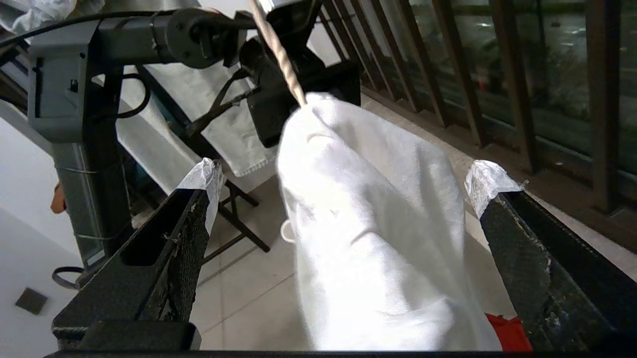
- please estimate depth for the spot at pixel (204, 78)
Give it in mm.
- About 794mm.
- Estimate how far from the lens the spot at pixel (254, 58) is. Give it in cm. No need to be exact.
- Maybe 33cm.
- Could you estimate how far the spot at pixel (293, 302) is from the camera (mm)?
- It's roughly 1060mm from the lens.
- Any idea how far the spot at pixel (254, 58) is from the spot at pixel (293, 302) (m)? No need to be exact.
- Best guess: 0.90m.
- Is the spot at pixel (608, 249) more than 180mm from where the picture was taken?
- yes
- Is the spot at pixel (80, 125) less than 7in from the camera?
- no
